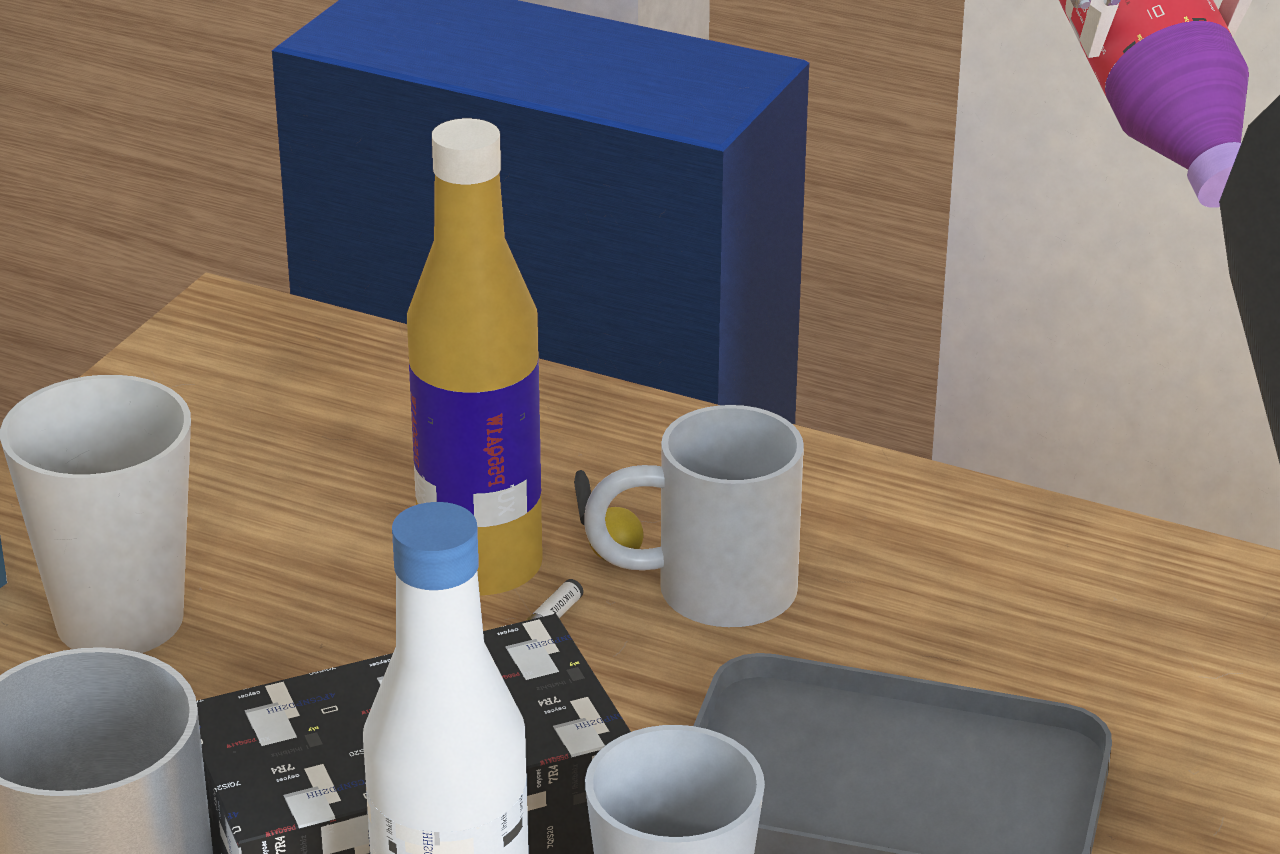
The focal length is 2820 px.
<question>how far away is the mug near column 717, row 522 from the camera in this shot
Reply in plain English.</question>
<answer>Depth: 1.29 m.</answer>
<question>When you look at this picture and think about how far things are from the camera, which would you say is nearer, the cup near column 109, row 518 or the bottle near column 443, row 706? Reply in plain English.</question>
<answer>Closer: the bottle</answer>
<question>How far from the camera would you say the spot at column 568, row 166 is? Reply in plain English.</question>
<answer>Maybe 2.57 m.</answer>
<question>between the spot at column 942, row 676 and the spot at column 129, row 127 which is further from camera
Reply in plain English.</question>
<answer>The farther one is the spot at column 129, row 127.</answer>
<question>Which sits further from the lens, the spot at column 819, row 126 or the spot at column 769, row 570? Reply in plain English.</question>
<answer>Probably the spot at column 819, row 126.</answer>
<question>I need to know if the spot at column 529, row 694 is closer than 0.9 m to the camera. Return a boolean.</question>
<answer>false</answer>
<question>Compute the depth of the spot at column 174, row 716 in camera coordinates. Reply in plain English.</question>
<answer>It's about 1.13 m away.</answer>
